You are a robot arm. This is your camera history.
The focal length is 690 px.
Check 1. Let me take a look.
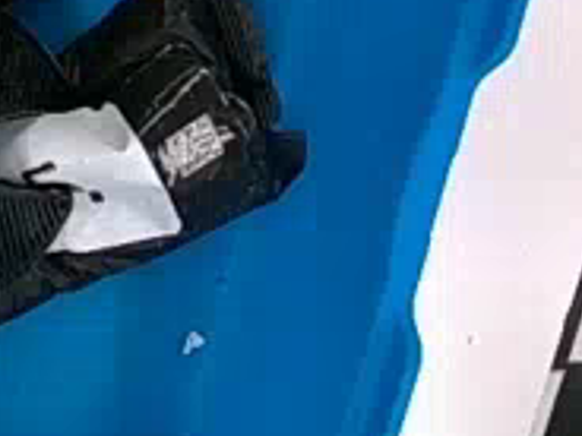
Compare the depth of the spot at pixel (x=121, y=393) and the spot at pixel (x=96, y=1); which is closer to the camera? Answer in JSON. {"estimate": "spot at pixel (x=96, y=1)"}
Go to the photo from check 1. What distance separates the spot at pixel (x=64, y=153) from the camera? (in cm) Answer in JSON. {"estimate_cm": 19.4}
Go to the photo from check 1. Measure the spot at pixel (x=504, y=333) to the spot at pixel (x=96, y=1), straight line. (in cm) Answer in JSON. {"estimate_cm": 22.7}
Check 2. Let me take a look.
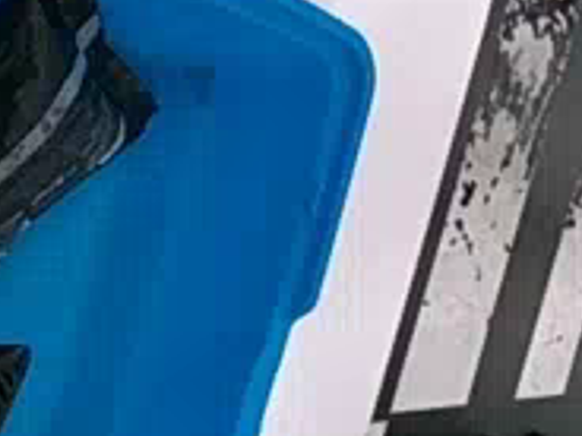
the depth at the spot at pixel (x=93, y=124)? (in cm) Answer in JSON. {"estimate_cm": 23.9}
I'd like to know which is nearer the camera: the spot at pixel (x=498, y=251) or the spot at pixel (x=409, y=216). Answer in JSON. {"estimate": "spot at pixel (x=409, y=216)"}
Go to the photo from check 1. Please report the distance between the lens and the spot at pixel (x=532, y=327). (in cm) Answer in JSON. {"estimate_cm": 32.7}
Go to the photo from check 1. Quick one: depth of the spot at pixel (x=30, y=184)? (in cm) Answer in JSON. {"estimate_cm": 18.7}
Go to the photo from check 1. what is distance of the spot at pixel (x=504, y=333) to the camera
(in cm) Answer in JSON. {"estimate_cm": 31.9}
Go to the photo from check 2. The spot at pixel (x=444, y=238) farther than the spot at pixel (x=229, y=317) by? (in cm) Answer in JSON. {"estimate_cm": 159.1}
